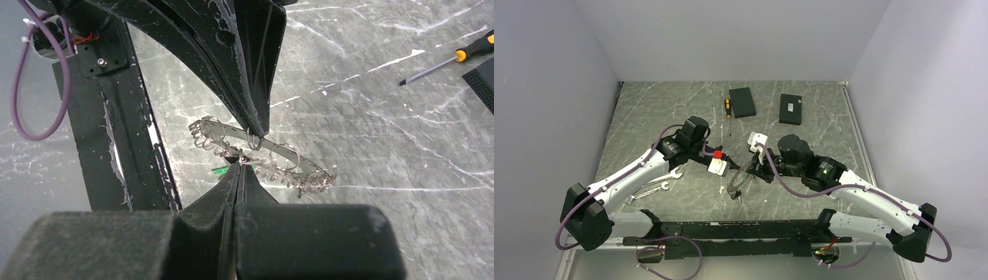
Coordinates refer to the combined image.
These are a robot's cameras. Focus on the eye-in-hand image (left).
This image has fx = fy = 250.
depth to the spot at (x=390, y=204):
13.8 in
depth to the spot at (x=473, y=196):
13.8 in
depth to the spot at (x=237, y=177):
4.7 in
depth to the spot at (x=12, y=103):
15.2 in
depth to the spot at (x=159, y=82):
15.5 in
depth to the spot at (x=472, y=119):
14.7 in
